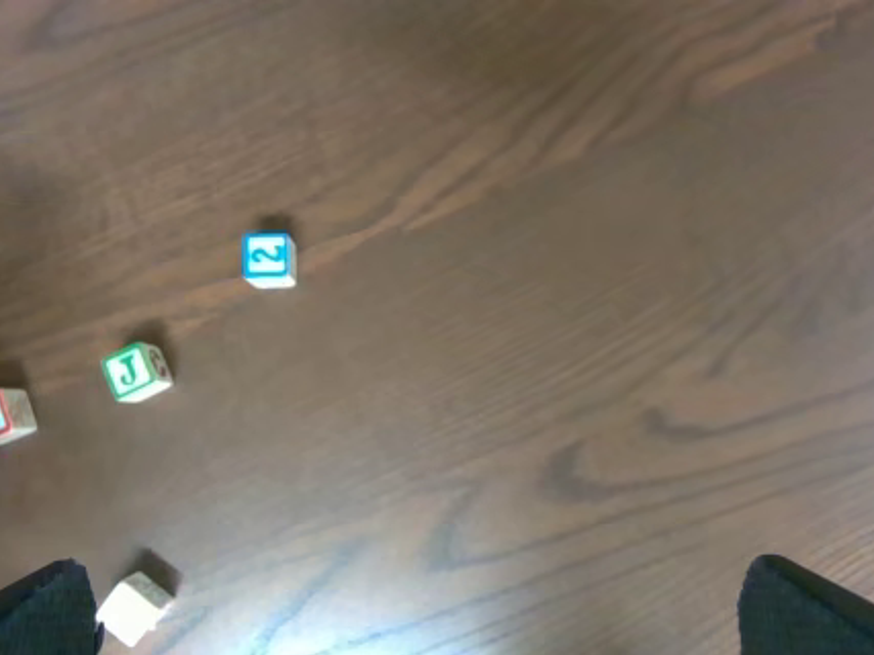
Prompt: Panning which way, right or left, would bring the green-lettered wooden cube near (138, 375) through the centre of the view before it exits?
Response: left

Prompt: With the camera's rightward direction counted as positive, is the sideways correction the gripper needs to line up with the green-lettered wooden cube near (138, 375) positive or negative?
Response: negative

